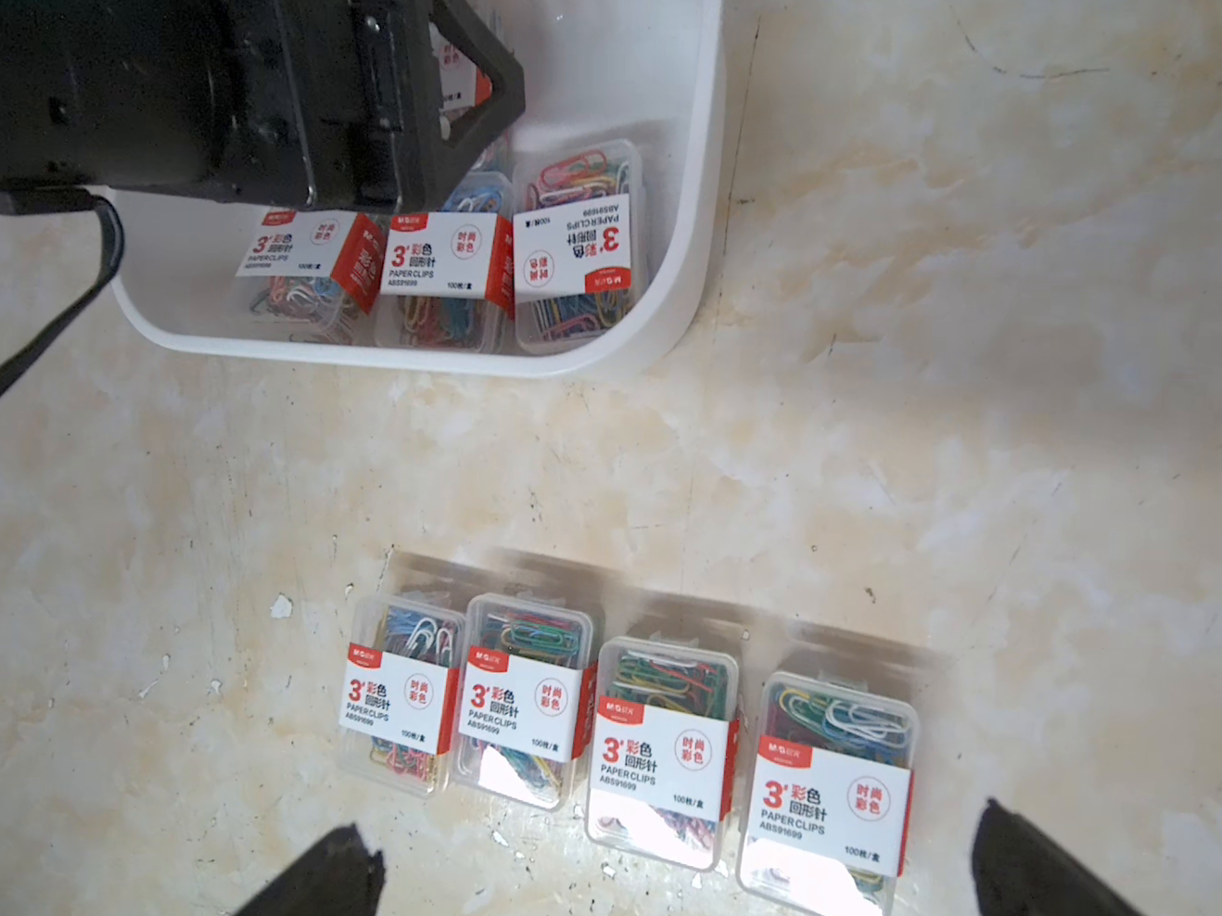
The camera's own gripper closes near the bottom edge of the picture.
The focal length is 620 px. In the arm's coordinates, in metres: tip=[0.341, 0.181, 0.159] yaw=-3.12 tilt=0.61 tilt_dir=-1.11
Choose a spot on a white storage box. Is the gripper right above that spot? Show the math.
White storage box: pixel (611, 37)
Spot straight below the gripper: (783, 697)
Gap right in the picture ≈ -0.071 m
Gap up in the picture ≈ 0.245 m
Picture right, in the arm's axes = (cos(yaw), sin(yaw)) = (cos(-3.12), sin(-3.12)) = (-1.000, -0.022)
Picture up, in the arm's axes = (-sin(yaw), cos(yaw)) = (0.022, -1.000)
Move = gap right × picture right + gap up × picture up = -0.071 × (-1.000, -0.022) + 0.245 × (0.022, -1.000) = (0.076, -0.243) m
New position = tip + move = (0.341, 0.181) + (0.076, -0.243) = (0.417, -0.062) m
Distance to move = √(0.076² + (-0.243)²) = 0.255 m
Lined up (within 0.02 m)? 0.255 ≥ 0.02, so no
